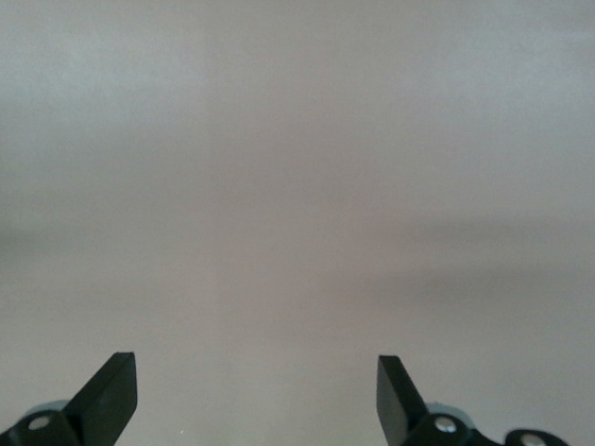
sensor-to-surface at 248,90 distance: 510 mm
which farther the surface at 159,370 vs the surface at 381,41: the surface at 159,370
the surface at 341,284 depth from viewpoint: 565 mm
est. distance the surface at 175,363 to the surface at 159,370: 26 mm
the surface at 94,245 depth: 548 mm
